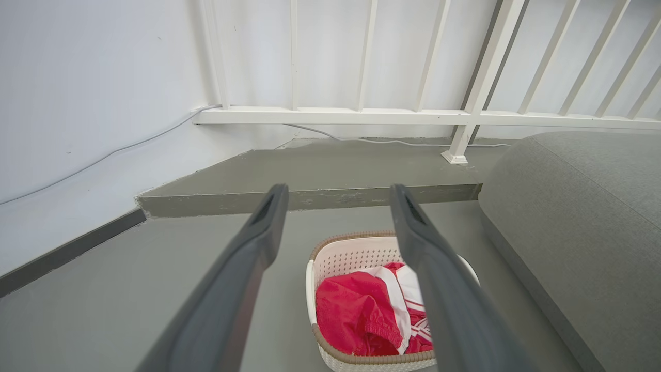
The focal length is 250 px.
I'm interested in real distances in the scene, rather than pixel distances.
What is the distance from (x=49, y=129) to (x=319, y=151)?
69.2 cm

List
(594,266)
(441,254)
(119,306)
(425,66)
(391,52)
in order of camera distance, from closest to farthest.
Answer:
(441,254)
(594,266)
(119,306)
(425,66)
(391,52)

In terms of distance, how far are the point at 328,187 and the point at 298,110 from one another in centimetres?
24.2

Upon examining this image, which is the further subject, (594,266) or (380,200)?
(380,200)

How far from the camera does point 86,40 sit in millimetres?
454

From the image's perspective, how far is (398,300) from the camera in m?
0.488

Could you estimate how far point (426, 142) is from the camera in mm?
1045

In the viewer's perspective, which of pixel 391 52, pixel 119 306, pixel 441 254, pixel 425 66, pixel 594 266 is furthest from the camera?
pixel 391 52

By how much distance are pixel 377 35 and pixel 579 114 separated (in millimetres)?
853

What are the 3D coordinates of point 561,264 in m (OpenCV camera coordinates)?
(0.428, 0.162, 0.447)

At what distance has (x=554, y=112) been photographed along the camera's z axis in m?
0.990

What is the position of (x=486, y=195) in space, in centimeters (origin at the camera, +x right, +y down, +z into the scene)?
(41.2, 4.8, 65.6)

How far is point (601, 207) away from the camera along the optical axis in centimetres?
39.9

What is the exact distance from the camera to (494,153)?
1.008 meters

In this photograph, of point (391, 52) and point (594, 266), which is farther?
point (391, 52)

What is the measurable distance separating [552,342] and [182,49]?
40.88 inches

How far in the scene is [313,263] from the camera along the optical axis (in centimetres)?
45.2

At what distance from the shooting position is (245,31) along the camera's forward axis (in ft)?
2.310

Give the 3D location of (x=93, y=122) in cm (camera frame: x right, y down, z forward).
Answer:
(-50.1, -11.6, 51.5)

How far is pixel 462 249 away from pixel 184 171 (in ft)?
2.689

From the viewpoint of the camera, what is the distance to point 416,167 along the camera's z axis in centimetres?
88.2

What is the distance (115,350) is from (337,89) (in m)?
0.951

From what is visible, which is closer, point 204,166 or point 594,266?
point 594,266
